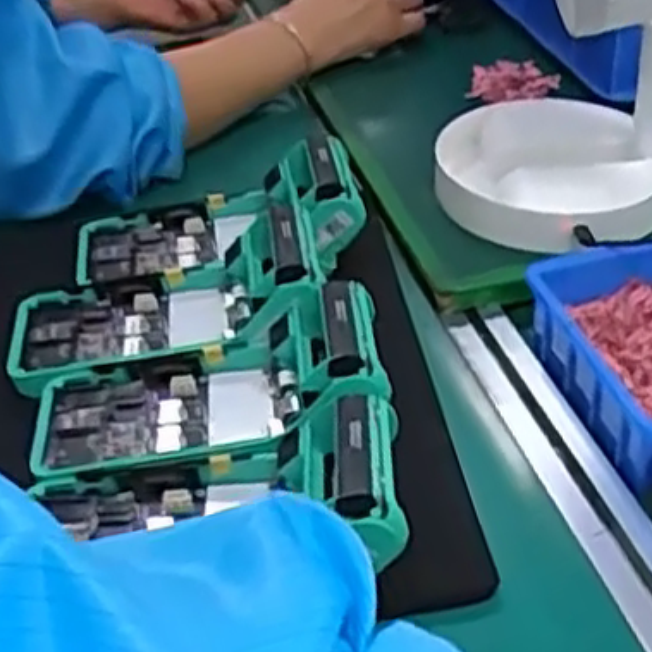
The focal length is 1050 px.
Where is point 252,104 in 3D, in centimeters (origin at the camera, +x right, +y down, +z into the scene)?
(-5.8, -17.4, 82.8)

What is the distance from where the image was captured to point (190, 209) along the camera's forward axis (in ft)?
2.192

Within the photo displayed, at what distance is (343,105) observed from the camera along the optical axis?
838 millimetres

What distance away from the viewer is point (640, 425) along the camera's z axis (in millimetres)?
499

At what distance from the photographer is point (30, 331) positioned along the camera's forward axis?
0.593 m

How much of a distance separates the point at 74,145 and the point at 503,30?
16.62 inches

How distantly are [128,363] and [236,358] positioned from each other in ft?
0.180

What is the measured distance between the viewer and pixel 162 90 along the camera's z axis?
68.2 cm

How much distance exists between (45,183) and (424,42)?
36.6 cm

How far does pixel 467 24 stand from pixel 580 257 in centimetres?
38.7

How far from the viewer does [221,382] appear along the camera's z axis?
0.564 meters

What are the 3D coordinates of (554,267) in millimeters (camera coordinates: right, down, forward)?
(131, -34, 596)

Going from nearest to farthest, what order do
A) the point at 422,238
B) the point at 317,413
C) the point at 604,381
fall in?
the point at 317,413 → the point at 604,381 → the point at 422,238

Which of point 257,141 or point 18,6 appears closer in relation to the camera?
point 18,6

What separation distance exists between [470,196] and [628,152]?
10.9cm

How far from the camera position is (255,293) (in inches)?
21.88

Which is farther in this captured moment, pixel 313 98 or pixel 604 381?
pixel 313 98

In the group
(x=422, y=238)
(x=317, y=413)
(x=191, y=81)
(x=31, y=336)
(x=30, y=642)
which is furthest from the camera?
(x=191, y=81)

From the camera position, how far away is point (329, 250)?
0.619 m

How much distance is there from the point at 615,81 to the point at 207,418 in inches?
16.03

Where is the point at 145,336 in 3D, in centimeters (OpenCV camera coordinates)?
(-9.7, 0.5, 58.6)

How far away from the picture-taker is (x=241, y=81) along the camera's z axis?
31.54 inches
